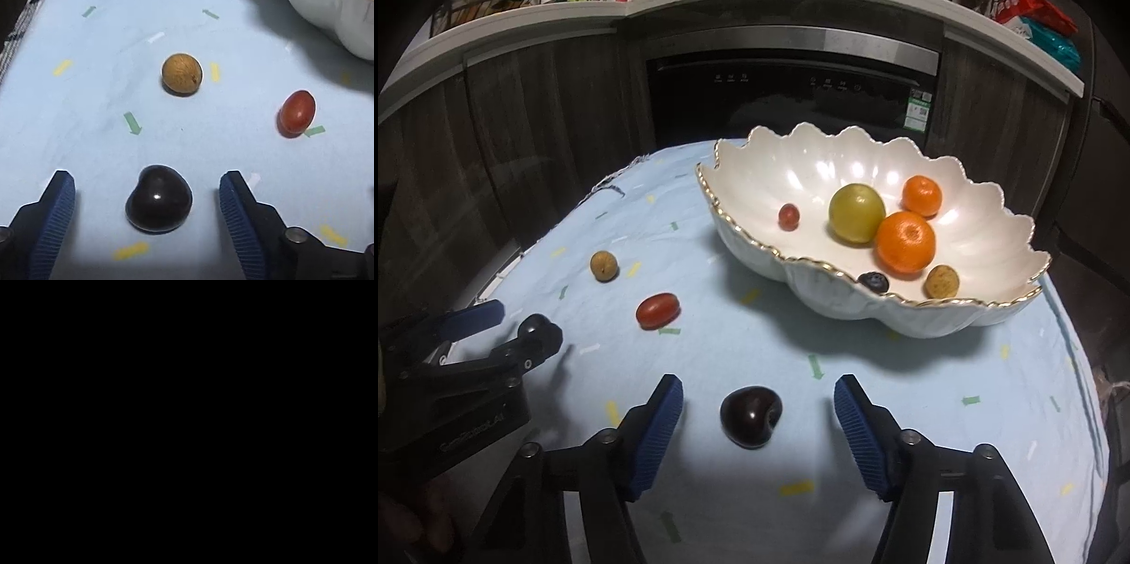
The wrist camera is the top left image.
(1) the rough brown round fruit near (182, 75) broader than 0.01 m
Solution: Yes
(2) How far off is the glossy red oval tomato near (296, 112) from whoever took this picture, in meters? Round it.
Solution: 0.15 m
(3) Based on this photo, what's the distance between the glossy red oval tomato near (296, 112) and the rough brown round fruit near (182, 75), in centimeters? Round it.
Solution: 7 cm
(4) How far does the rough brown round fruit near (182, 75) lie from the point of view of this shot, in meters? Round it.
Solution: 0.16 m
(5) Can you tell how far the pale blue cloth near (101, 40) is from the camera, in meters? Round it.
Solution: 0.21 m
